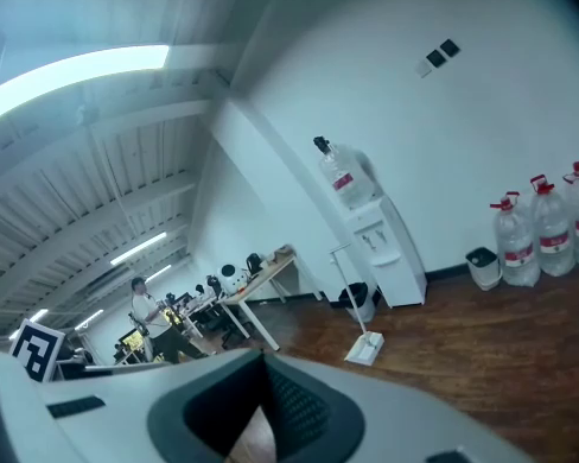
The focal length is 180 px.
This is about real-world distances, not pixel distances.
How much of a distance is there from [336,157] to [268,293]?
283.8 centimetres

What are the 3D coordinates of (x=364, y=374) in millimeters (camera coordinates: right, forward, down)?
(524, 915, 897)

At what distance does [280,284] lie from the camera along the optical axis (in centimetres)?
290.3

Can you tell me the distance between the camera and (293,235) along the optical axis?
1.849 metres

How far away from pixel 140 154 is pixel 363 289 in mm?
3099

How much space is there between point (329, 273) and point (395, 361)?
3.242 ft

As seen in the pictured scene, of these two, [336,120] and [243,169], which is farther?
[243,169]

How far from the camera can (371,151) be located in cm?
128.1

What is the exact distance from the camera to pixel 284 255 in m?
2.210

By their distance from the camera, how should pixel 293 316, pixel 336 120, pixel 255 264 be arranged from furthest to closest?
pixel 255 264
pixel 293 316
pixel 336 120

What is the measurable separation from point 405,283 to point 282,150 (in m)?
1.499

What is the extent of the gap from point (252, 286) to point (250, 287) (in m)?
0.021

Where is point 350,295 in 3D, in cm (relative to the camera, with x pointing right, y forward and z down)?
(36.2, 98.1, 35.8)

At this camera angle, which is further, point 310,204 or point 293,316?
point 293,316

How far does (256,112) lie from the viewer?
5.486 ft

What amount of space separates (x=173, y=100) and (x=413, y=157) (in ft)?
7.119

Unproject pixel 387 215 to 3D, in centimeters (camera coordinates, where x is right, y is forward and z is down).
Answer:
(67.6, 119.0, -12.0)

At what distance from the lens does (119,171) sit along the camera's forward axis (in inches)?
70.30

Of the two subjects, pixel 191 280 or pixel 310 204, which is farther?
pixel 191 280

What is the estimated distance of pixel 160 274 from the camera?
445.8cm

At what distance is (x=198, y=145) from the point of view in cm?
248.0

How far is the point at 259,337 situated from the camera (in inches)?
87.08

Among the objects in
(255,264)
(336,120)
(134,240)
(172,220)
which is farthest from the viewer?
(172,220)
